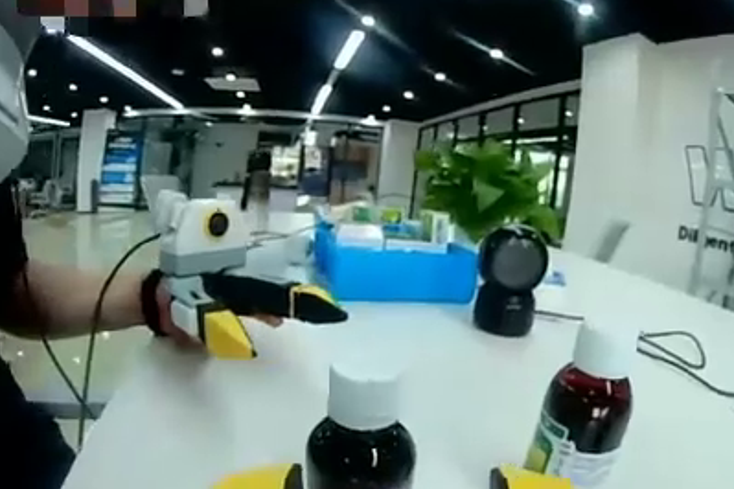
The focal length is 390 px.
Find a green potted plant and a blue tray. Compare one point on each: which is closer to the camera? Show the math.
Green potted plant: pixel (490, 190), depth ≈ 78.9 cm
Blue tray: pixel (354, 272), depth ≈ 54.0 cm
Comparison: 54.0 < 78.9
Closer to the camera: blue tray
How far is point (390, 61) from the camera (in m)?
4.523
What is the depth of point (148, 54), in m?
3.790
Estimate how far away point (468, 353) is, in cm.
41.0
